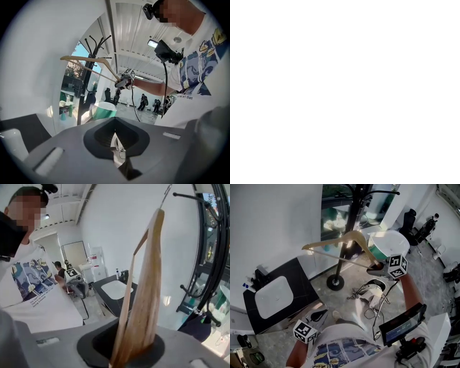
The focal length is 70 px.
From the lens, the spot at (108,221) is about 99.5 cm away.
Along the camera's viewing axis, the spot at (66,286) is 36.7 cm out.
The distance from the camera to the spot at (95,273) comes out to 167.6 cm.
Seen from the camera, the spot at (114,286) lies at a depth of 96.8 cm.
Along the camera's viewing axis, the spot at (80,248) is 321.1 cm out.
The real-world distance between the spot at (95,273) and the spot at (114,286) is approximately 85.9 cm.
Out of the spot at (103,304) and the spot at (76,238), the one further from the camera is the spot at (76,238).
